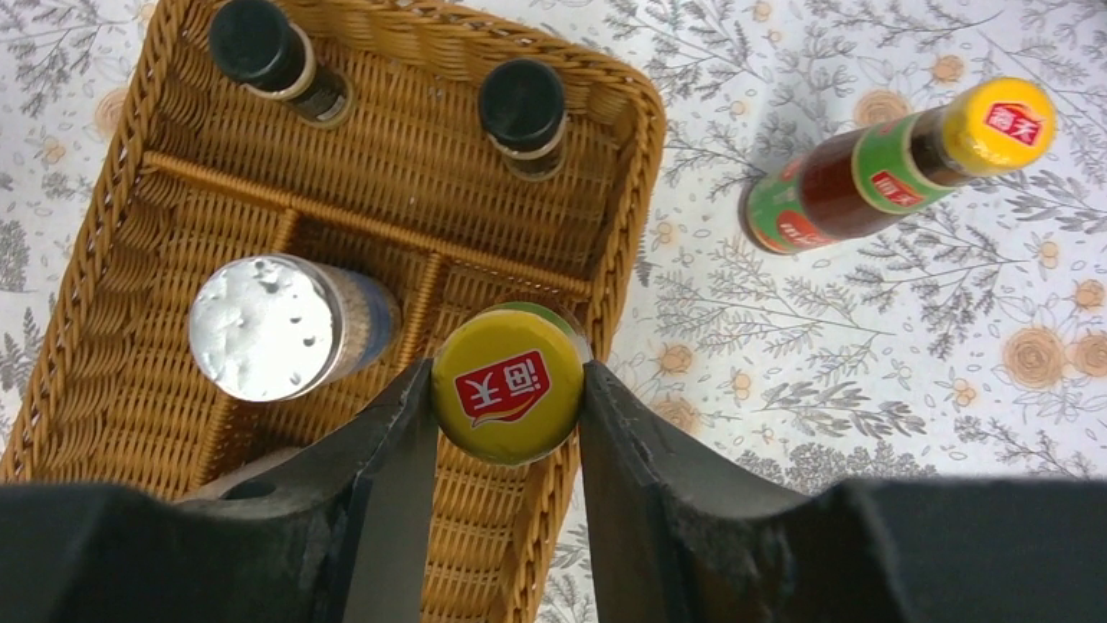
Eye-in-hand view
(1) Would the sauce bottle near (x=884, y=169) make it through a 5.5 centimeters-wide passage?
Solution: yes
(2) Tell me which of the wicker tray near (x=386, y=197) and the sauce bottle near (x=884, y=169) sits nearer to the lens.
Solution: the sauce bottle
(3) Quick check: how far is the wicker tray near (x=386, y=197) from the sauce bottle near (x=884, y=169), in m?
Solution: 0.272 meters
